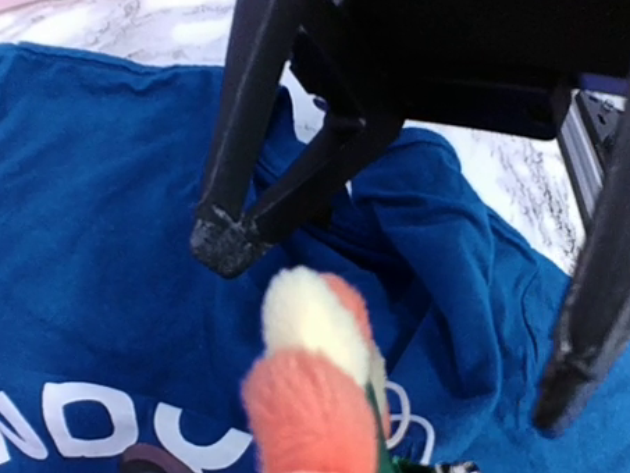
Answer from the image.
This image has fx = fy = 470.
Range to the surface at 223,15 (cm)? 31.2 cm.
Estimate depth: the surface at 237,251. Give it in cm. 10.8 cm.
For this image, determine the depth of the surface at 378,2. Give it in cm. 10.9 cm.
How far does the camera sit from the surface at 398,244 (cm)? 17.5 cm.
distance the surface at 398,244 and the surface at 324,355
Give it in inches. 5.2 in.
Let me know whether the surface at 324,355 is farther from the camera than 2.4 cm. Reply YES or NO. YES.
